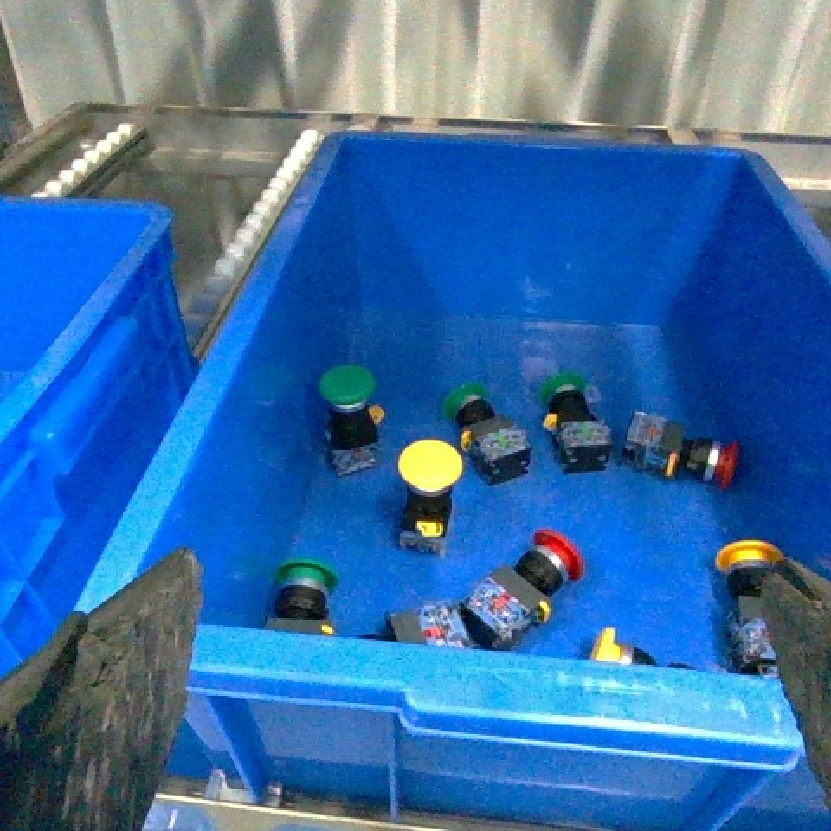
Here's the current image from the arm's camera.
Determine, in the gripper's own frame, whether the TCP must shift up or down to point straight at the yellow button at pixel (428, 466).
down
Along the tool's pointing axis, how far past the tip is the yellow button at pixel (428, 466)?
287 millimeters
